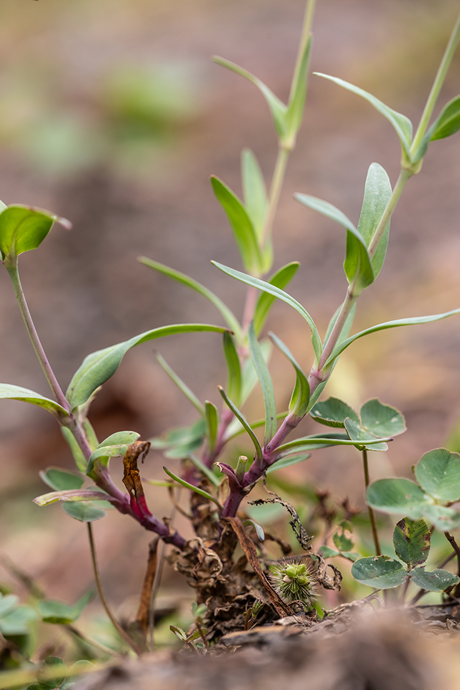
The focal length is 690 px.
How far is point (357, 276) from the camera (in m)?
0.103
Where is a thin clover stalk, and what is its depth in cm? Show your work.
Position in the image: (103, 595)
Edges: (87, 524), (138, 654)
Size in pixels = √((138 - 87)² + (654 - 524)²) = 140 px
Actual size ≈ 2.5 cm
Depth = focal length × actual size / size in pixels = 690 × 2.5 / 140 = 12.3 cm
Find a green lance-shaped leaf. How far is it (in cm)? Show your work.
Position in the image: (114, 358)
Edges: (66, 394), (220, 326)
Size in pixels = √((220 - 66)² + (394 - 326)²) = 168 px
Actual size ≈ 2.7 cm
Depth = focal length × actual size / size in pixels = 690 × 2.7 / 168 = 11.1 cm
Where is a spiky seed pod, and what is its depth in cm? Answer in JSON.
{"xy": [294, 579], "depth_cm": 10.6}
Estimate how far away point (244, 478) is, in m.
0.111
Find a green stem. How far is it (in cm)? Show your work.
Position in the image: (35, 335)
Edges: (6, 262), (67, 410)
Size in pixels = √((67 - 6)² + (410 - 262)²) = 160 px
Actual size ≈ 2.4 cm
Depth = focal length × actual size / size in pixels = 690 × 2.4 / 160 = 10.3 cm
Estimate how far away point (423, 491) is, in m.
0.103
